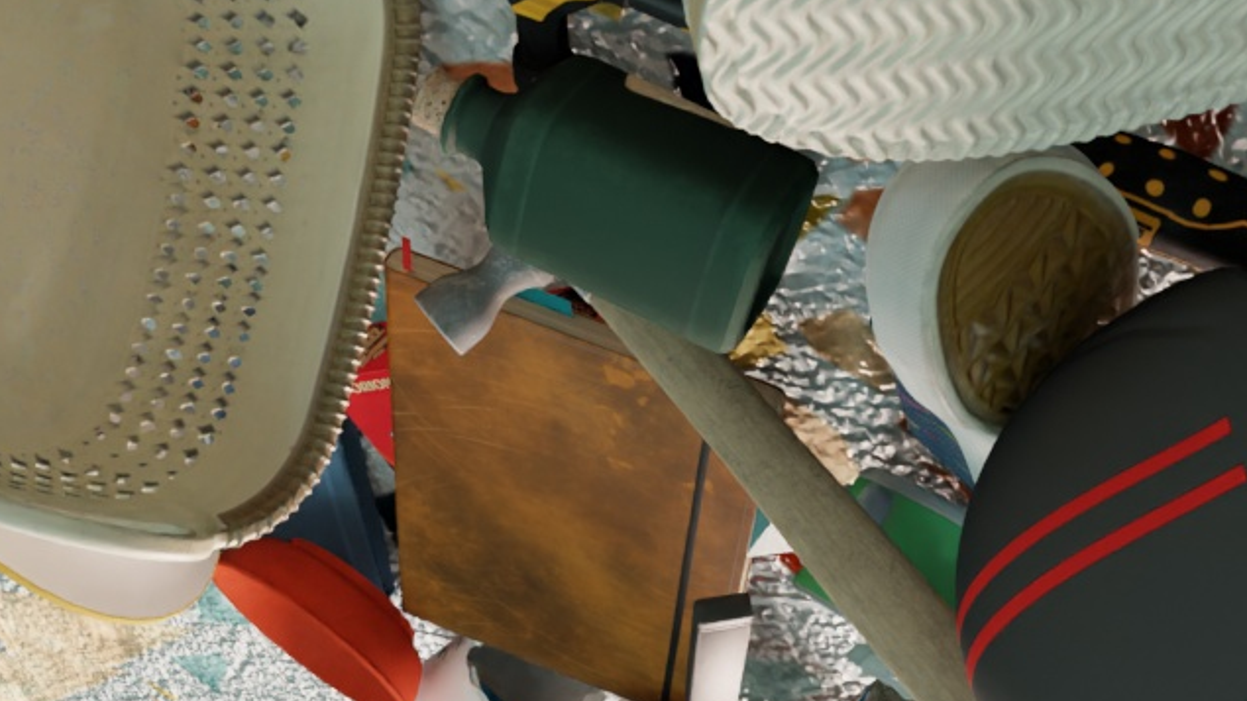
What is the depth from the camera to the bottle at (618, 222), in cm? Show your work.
Edge pixels: (421, 306), (817, 166)
Physical size across the line of sight ≈ 14.0 cm
Apparent size = √((817 − 421)² + (306 − 166)²) = 420 px
Focal length ≈ 1800 px
Distance = focal length × physical size / apparent size = 1800 × 14.0 / 420 = 60.0 cm
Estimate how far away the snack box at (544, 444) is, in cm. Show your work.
Edge pixels: (394, 503), (753, 503)
Physical size across the line of sight ≈ 15.6 cm
Apparent size = 753 − 394 = 359 px
Distance = focal length × physical size / apparent size = 1800 × 15.6 / 359 = 78.2 cm
